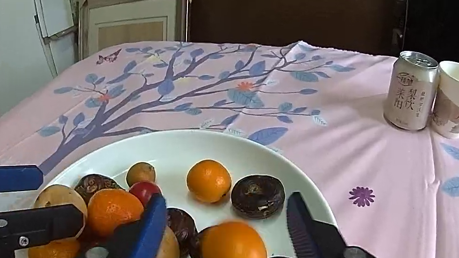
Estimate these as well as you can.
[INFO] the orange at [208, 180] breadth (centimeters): 3.4
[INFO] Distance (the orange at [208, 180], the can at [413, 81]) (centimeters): 26.2
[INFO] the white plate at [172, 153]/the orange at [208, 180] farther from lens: white plate
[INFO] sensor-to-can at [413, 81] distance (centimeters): 28.8
